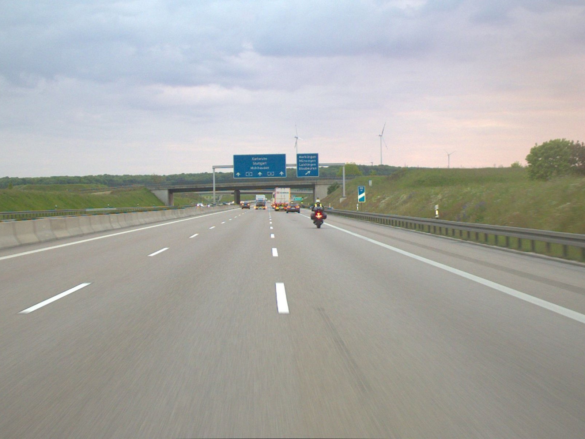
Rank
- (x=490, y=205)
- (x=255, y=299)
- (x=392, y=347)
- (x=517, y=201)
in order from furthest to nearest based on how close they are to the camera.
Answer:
(x=490, y=205)
(x=517, y=201)
(x=255, y=299)
(x=392, y=347)

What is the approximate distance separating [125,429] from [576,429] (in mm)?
3034

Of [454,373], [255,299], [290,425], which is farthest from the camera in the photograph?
[255,299]

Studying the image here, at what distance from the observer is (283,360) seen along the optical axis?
39.5 ft

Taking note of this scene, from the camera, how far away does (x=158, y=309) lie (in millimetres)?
17441

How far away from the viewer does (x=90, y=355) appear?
40.5ft

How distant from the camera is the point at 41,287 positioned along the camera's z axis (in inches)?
849

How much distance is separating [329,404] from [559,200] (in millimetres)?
43903

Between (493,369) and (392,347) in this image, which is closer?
(493,369)

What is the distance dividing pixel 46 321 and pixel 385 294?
6.58 metres

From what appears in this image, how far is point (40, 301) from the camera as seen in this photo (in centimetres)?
1861

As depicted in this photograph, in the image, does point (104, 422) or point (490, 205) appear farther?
point (490, 205)

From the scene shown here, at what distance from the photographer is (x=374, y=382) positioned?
426 inches

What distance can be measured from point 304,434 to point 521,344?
5.88m

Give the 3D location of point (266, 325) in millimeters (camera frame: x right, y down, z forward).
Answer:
(-322, 1296, 15480)

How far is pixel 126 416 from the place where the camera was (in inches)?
350

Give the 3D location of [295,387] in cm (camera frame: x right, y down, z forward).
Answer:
(2, 137, 1029)

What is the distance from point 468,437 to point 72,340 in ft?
21.3

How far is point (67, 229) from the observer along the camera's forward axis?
4864 centimetres

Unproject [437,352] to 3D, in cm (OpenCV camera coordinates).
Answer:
(146, 134, 1270)

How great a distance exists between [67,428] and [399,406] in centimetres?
251

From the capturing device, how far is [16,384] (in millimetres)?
10368

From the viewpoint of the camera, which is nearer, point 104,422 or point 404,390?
point 104,422
